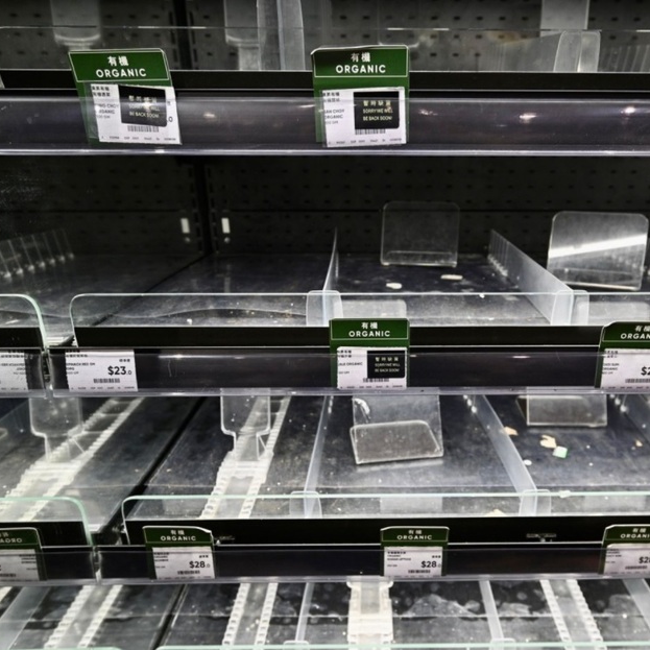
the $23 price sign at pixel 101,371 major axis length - 6 cm.
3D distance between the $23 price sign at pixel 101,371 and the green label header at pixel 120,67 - 25 cm.
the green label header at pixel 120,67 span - 7 cm.
